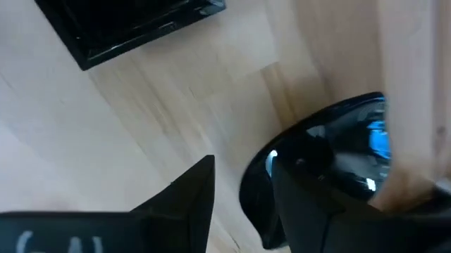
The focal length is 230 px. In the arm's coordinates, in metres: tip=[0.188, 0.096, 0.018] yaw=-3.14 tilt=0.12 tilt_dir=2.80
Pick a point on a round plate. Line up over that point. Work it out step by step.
Round plate: at (331, 161)
Spot straight below the gripper: (239, 144)
Gap right in the picture: about 0.048 m
Gap up in the picture: about -0.005 m
Picture right, in the arm's axes = (cos(yaw), sin(yaw)) = (cos(-3.14), sin(-3.14)) = (-1.000, -0.002)
Picture up, in the arm's axes = (-sin(yaw), cos(yaw)) = (0.002, -1.000)
Move = gap right * picture right + gap up * picture up = 0.048 * (-1.000, -0.002) + (-0.005) * (0.002, -1.000) = (-0.048, 0.005) m
Goal = tip + move = (0.188, 0.096) + (-0.048, 0.005) = (0.140, 0.101) m
Length of the move = sqrt((-0.048)^2 + 0.005^2) = 0.048 m
Lined up to begin with (within 0.02 m)? 0.048 >= 0.02, so no
